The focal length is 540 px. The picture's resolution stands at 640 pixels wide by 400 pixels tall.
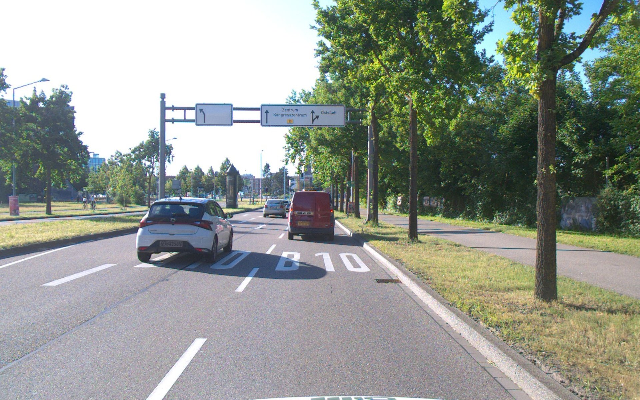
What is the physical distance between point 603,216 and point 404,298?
20593 millimetres

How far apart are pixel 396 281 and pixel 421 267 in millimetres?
822

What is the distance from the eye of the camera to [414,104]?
53.0ft

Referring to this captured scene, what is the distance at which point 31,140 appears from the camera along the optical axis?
3867 cm

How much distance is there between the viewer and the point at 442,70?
15272 millimetres

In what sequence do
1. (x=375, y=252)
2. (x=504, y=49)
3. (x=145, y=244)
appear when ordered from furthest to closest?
(x=375, y=252) > (x=145, y=244) > (x=504, y=49)

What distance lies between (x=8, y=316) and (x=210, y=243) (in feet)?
18.0

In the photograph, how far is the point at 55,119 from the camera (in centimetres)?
4485

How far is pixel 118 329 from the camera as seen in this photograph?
6.08m

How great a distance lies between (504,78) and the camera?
8290mm

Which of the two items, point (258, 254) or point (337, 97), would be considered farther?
point (337, 97)

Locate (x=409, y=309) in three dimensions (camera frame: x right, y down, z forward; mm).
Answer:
(1201, 1527, 7654)

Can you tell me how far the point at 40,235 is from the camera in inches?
625

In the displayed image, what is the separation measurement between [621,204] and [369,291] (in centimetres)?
2018

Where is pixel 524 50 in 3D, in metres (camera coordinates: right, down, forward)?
(3.14, -2.19, 8.49)

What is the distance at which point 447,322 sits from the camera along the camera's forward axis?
266 inches

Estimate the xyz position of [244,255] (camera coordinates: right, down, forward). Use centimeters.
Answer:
(-209, 143, 1386)

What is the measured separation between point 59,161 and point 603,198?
4448cm

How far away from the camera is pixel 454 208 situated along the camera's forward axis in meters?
42.8

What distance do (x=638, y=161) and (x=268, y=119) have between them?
63.4 ft

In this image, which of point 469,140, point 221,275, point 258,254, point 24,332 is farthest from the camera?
point 469,140

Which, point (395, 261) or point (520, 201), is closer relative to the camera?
point (395, 261)

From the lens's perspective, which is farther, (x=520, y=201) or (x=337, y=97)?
(x=337, y=97)
